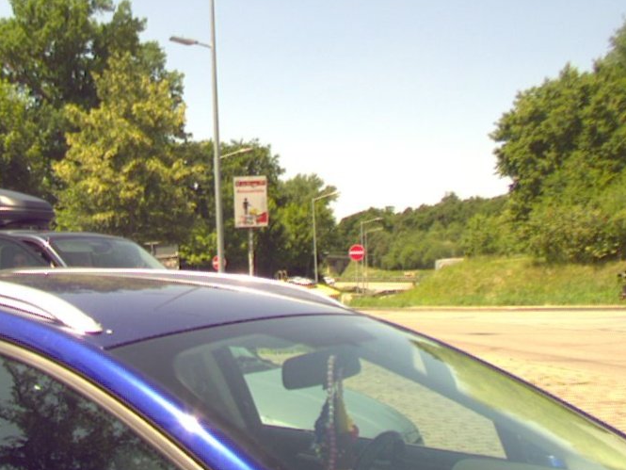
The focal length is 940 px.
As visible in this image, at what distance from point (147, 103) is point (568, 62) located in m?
33.2

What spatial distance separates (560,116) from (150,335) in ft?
164

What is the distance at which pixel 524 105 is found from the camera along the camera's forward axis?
52275 mm

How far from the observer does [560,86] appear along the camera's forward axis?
174ft

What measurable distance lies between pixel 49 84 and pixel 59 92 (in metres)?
5.31

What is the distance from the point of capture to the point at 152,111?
24.1 m

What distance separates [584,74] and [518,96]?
3320 mm

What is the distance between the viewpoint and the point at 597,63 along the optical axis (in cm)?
5482

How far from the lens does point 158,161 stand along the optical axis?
2439cm

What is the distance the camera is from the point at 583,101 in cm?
5212

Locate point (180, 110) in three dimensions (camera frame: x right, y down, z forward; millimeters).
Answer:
(-3419, -3108, 24190)

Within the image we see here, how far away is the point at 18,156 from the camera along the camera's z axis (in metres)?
34.4

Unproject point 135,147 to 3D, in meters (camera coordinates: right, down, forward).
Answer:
(-4.67, -2.27, 24.51)

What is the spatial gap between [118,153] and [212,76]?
4864 mm

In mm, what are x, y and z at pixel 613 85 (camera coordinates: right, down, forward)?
(14143, -7091, 51797)

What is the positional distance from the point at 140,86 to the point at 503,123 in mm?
31981

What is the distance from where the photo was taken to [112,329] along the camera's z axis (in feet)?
7.92

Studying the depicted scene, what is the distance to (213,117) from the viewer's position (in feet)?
90.0
